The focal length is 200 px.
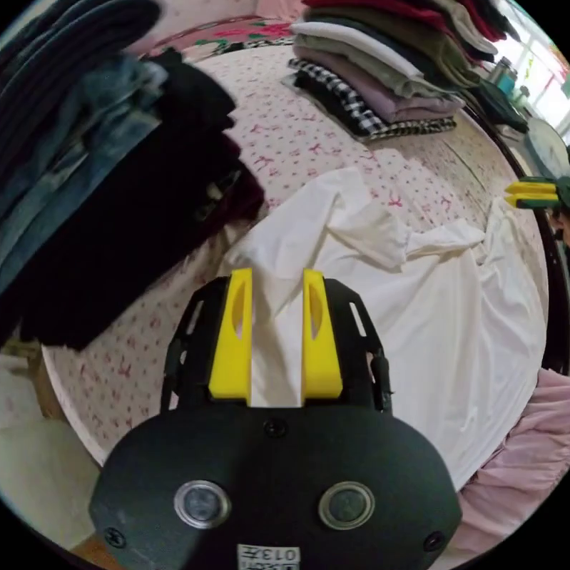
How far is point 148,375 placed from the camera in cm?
20.5

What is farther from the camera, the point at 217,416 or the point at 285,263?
the point at 285,263

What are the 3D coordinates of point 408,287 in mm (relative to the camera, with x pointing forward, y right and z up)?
(232, 159, -5)

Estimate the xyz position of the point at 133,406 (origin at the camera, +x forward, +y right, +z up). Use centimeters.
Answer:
(19.6, -20.4, -16.9)

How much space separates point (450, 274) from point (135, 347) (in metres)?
0.446

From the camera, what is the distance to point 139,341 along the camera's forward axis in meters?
0.212

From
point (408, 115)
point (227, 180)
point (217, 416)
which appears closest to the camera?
point (217, 416)

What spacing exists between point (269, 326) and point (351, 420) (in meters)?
0.172

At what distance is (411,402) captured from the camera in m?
0.204

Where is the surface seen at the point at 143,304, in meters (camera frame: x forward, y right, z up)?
(0.220, -0.182, -0.028)

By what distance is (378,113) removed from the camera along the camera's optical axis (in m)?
0.237

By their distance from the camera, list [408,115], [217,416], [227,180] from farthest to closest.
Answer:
[408,115]
[227,180]
[217,416]

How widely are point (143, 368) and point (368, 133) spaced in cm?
47.2

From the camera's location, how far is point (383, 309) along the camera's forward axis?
0.741ft

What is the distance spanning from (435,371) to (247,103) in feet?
1.798

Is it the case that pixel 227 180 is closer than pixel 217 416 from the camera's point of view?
No

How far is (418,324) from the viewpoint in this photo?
223 millimetres

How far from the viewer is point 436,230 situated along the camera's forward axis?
0.812ft

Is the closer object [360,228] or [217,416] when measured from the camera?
[217,416]

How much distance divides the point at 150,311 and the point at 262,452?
24.2 centimetres

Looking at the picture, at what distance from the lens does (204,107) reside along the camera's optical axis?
0.365 ft

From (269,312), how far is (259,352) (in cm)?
4.6

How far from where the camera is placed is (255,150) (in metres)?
0.265
